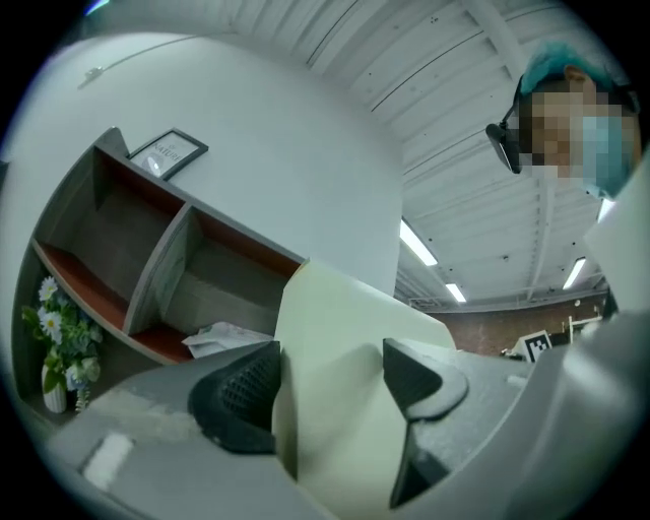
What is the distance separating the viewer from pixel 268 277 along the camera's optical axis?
1.133ft

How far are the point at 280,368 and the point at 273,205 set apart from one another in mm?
400

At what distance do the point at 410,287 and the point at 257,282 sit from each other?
432.0 cm

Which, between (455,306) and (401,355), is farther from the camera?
(455,306)

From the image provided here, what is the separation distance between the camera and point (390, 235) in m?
0.68

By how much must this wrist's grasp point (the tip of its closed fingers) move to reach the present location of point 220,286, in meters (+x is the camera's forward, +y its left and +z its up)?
(0.174, 0.239, 0.006)

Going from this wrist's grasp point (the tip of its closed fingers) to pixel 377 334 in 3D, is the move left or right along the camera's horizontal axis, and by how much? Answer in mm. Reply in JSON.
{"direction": "right", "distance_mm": 27}

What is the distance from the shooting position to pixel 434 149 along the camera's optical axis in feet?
3.71

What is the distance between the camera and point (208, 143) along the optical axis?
0.30m

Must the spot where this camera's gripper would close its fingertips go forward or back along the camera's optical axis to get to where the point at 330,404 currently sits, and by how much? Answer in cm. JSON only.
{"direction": "back", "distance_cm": 4.1}

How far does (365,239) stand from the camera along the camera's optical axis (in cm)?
57.3

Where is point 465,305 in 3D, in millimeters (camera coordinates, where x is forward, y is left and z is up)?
(3657, -4097, -1228)

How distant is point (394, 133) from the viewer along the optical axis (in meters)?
1.15

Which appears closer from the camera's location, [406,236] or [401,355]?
[401,355]

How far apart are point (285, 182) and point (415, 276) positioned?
366.8cm

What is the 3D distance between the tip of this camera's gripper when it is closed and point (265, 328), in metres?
0.28

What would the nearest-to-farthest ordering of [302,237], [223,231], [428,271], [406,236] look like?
[223,231]
[302,237]
[406,236]
[428,271]

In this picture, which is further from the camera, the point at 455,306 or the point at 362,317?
the point at 455,306

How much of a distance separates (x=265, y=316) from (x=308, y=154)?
0.56 metres

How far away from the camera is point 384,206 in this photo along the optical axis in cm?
70.5

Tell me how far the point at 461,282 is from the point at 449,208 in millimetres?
2434

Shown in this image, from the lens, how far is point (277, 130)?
438 mm

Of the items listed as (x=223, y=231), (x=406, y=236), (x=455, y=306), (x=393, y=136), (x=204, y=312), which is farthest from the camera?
(x=455, y=306)

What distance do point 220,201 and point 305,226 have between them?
0.767 ft

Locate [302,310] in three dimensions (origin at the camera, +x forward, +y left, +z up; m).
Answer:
(0.093, 0.017, -0.029)

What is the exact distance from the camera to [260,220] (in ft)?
1.19

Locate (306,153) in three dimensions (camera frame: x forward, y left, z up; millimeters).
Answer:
(492, 88, 411)
